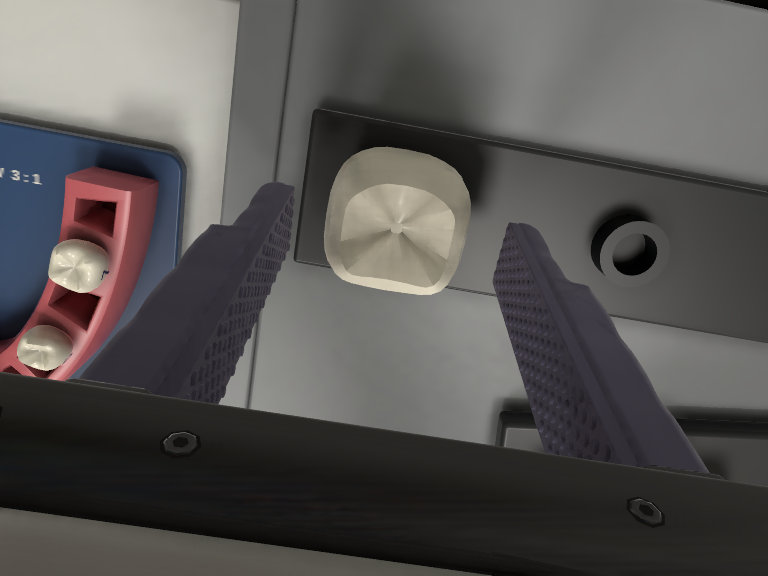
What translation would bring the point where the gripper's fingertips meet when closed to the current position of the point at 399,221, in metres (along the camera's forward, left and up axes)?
(0.004, -0.001, 0.005)

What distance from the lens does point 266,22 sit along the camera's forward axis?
0.755 feet

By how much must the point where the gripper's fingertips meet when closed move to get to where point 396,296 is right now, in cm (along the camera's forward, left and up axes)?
(6.2, -0.1, -2.3)

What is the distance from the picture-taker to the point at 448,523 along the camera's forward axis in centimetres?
6.7

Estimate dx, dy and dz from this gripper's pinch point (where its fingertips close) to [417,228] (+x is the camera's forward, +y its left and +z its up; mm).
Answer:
(2, -7, 3)

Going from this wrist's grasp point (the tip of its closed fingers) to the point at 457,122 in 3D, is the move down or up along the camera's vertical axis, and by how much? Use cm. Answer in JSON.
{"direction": "up", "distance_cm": 5.0}

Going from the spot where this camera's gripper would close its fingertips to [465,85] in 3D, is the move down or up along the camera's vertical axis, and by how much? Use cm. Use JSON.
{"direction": "up", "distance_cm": 6.4}

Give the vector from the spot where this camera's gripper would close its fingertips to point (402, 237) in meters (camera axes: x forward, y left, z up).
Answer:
(0.005, -0.002, 0.000)

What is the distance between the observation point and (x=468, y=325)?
27.5 cm

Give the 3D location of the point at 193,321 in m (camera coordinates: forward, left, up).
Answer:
(0.115, 0.037, -0.007)

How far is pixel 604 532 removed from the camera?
2.75 inches

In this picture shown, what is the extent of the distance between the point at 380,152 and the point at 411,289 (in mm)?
50

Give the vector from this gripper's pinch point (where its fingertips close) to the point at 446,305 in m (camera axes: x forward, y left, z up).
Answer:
(0.064, -0.024, -0.027)

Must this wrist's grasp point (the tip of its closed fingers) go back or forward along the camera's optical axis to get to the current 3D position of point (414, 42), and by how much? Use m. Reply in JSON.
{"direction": "forward", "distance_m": 0.025}

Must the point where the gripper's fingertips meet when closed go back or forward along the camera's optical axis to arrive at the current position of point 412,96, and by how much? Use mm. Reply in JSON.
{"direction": "forward", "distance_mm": 32}

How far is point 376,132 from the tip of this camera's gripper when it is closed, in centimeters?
5.3

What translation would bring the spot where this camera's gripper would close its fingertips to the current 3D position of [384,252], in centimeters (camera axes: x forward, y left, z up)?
(0.3, 0.4, -0.6)

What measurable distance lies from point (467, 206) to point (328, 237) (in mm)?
50

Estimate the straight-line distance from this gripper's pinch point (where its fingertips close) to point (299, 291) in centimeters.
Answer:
7.8

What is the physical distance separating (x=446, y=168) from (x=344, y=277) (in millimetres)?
53
